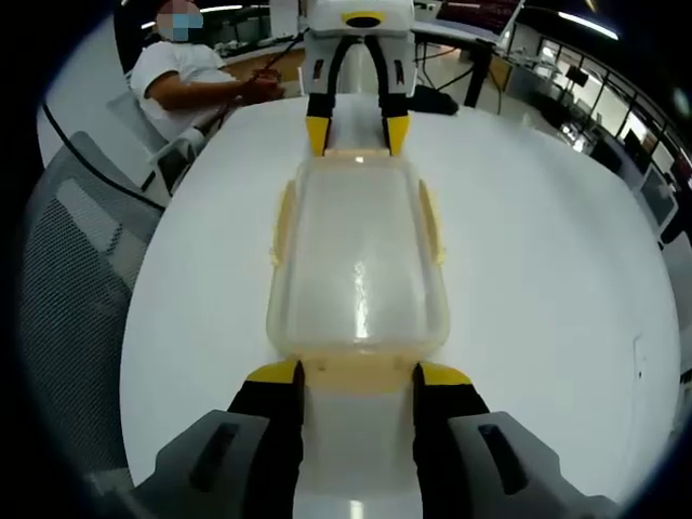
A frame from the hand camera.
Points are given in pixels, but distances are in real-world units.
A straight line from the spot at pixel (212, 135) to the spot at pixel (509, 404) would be 30.1in long.
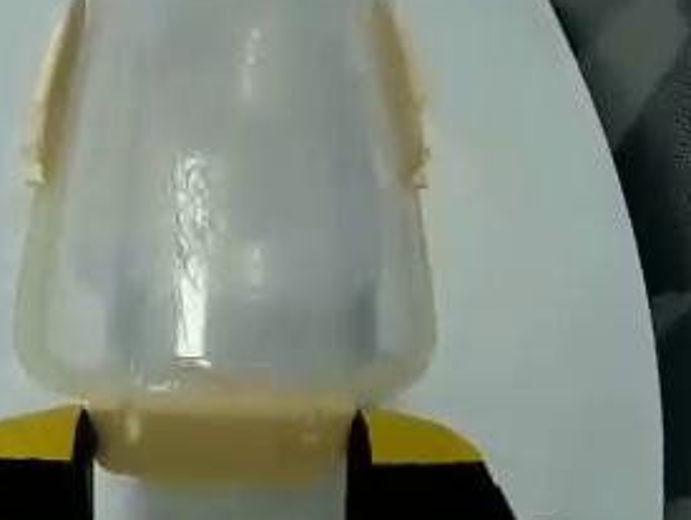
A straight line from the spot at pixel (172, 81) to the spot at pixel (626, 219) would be 9.6in long.
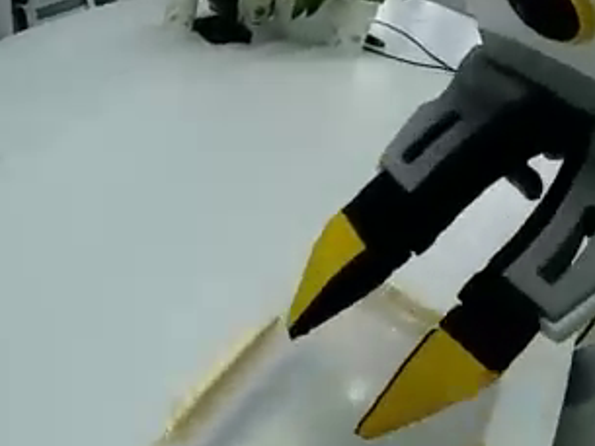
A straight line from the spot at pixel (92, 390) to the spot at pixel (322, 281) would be 6.4in long.
